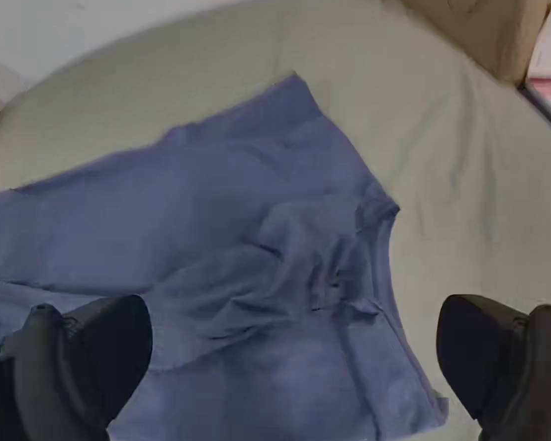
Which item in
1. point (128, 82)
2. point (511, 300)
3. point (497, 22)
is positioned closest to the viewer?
point (511, 300)

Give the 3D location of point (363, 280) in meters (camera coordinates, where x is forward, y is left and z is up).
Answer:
(0.230, -0.073, -0.052)

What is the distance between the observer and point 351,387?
19.0 cm

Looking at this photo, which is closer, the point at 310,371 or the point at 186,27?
the point at 310,371

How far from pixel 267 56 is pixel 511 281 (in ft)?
1.546

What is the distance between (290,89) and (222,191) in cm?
18.3

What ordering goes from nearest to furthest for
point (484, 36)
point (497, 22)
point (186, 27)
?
point (497, 22) < point (484, 36) < point (186, 27)

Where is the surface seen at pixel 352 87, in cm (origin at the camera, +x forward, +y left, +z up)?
(34.9, -10.6, 18.1)

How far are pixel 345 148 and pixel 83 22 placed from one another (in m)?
0.920

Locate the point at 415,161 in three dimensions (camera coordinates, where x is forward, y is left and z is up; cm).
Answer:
(27.6, -15.2, 6.0)

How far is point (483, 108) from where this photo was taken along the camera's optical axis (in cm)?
29.7

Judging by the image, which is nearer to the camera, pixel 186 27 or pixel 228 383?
pixel 228 383

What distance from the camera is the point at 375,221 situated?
0.824ft

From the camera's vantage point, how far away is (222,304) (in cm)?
23.5

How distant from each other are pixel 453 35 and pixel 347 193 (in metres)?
0.430

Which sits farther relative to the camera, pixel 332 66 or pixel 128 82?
pixel 128 82

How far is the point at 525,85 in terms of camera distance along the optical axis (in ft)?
0.984

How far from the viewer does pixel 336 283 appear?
0.761ft

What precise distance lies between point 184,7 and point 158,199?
0.691 m

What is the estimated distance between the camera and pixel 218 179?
1.012ft

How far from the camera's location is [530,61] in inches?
10.70

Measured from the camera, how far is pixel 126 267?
0.897ft

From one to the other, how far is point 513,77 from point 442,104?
0.174 m
